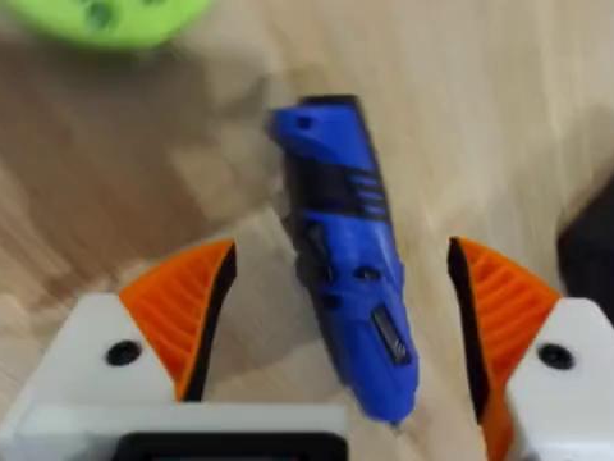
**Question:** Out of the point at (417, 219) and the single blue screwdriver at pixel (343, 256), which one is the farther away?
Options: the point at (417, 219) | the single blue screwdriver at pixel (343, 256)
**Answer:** the point at (417, 219)

